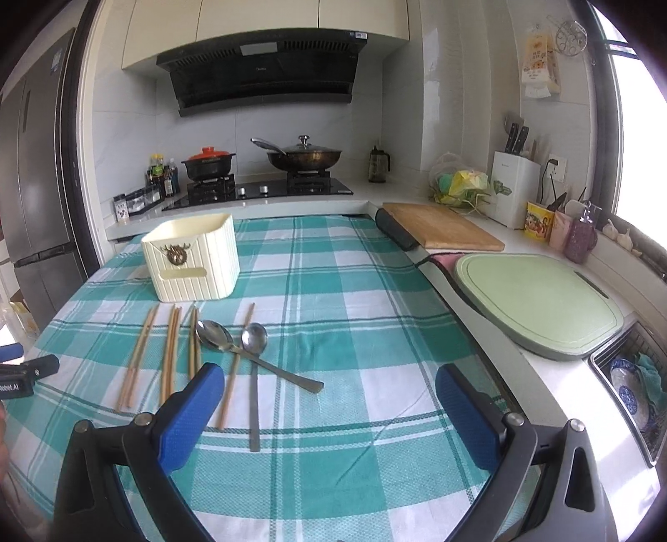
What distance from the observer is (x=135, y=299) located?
419 mm

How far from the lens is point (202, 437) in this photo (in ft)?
0.694

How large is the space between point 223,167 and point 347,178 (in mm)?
652

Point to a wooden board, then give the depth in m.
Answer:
(442,231), 0.509 m

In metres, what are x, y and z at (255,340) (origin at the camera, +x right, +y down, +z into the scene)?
(-0.096, 0.069, 0.325)

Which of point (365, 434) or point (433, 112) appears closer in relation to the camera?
point (365, 434)

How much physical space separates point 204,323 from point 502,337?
0.395 meters

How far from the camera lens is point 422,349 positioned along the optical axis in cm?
33.0

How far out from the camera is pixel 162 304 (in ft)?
1.345

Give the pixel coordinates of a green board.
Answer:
(538, 300)

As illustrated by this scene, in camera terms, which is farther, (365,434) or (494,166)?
(494,166)

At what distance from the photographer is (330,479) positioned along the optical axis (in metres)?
0.185

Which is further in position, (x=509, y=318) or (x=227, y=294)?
(x=227, y=294)

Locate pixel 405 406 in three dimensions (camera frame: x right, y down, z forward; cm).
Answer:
(8.5, 13.0, 25.3)

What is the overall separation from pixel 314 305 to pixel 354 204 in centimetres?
52.3

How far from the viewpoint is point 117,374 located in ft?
0.856

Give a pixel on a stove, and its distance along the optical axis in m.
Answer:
[259,193], 0.903 m

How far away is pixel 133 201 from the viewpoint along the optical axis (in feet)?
2.594

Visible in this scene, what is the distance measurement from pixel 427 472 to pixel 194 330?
0.360 metres

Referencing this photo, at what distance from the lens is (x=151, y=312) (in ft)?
1.264
